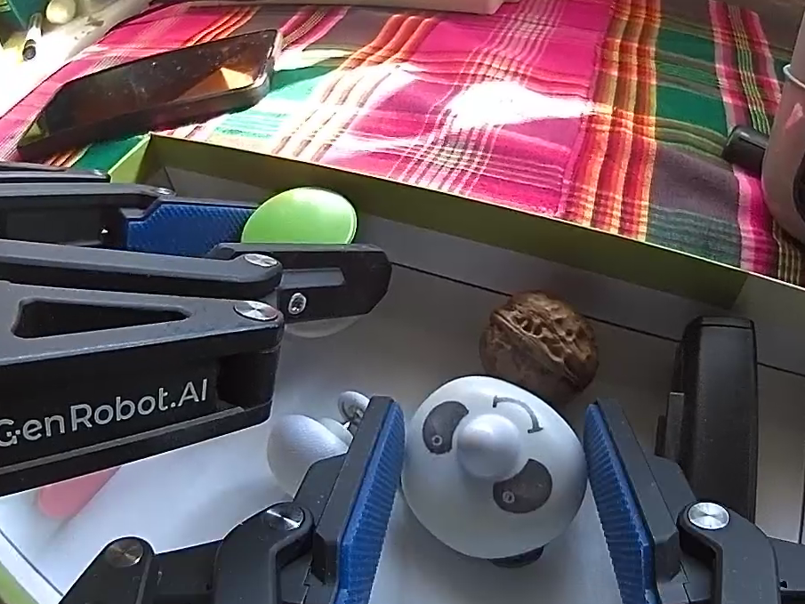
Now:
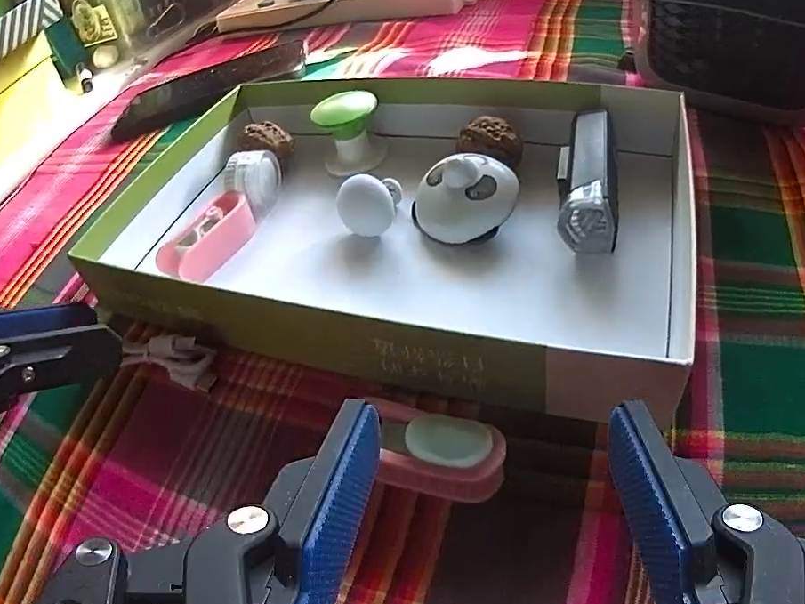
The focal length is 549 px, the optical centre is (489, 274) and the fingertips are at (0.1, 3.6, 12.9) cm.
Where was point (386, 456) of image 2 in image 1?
out of view
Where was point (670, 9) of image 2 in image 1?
out of view
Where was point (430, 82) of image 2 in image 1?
[449, 187]
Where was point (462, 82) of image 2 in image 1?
[501, 209]
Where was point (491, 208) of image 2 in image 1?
[538, 521]
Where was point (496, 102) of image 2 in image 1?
[557, 257]
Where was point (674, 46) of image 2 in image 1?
out of view
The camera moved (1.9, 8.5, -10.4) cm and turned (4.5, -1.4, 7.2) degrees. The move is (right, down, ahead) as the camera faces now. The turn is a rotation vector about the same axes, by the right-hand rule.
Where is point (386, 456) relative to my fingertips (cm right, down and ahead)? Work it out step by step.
Same point in image 1: out of view, so can't triangulate
Estimated depth ≈ 13.6 cm
Right of the camera ≈ -2.7 cm
Down from the camera ≈ 4.7 cm
From the fingertips = (right, down, depth) − fingertips = (-2.7, 4.7, 13.6) − (0.1, 3.6, 12.9) = (-2.8, 1.1, 0.7) cm
Would the fingertips close on that exact spot? maybe
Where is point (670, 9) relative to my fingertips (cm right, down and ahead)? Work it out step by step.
Same point in image 1: out of view, so can't triangulate
Estimated depth ≈ 24.4 cm
Right of the camera ≈ 9.2 cm
Down from the camera ≈ -13.4 cm
From the fingertips = (right, down, depth) − fingertips = (9.2, -13.4, 24.4) − (0.1, 3.6, 12.9) = (9.1, -17.0, 11.5) cm
Would the fingertips close on that exact spot? no
